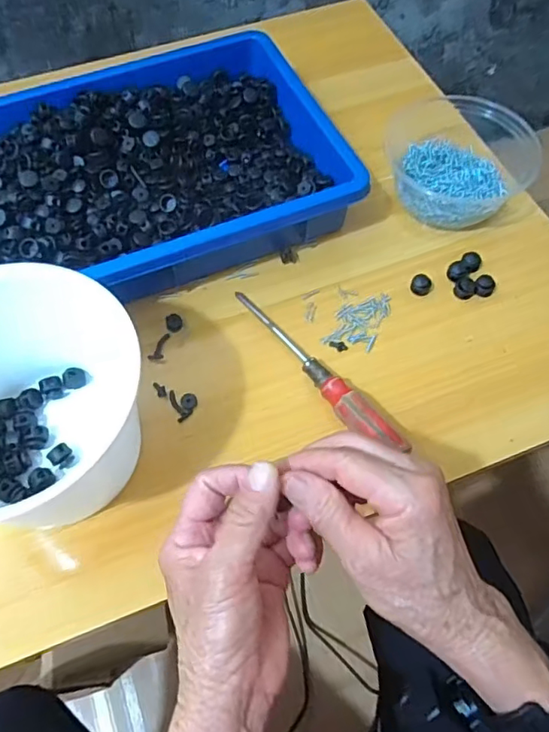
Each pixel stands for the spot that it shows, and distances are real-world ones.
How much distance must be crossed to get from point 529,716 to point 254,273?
371 millimetres

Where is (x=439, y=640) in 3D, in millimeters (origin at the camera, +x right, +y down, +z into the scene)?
(78, 130, 261)

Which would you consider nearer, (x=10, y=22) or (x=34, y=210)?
(x=34, y=210)

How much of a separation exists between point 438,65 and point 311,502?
39.97 inches

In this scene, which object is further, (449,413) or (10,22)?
(10,22)

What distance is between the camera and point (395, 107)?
0.617 m

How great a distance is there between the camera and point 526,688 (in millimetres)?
258

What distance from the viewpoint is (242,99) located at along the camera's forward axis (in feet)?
1.854

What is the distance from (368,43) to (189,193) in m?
0.335

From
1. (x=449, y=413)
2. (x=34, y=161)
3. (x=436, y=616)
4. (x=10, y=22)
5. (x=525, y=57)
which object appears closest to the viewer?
(x=436, y=616)

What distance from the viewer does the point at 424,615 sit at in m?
0.260

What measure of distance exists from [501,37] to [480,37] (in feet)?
0.171

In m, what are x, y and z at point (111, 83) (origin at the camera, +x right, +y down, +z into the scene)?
(-0.159, -0.277, 0.538)

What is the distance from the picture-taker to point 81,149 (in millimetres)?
502

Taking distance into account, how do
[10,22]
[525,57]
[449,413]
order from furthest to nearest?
[525,57] → [10,22] → [449,413]

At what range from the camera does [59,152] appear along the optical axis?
49.5 cm

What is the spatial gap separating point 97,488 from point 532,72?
1.154 metres

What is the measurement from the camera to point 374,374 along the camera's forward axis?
17.63 inches

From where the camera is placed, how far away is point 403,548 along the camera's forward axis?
26.0cm

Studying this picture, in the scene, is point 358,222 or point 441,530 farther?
point 358,222

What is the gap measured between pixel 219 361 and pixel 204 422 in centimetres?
5.6

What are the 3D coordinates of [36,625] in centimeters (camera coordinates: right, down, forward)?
(-15.9, 17.3, 36.7)

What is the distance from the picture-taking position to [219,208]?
0.505 metres
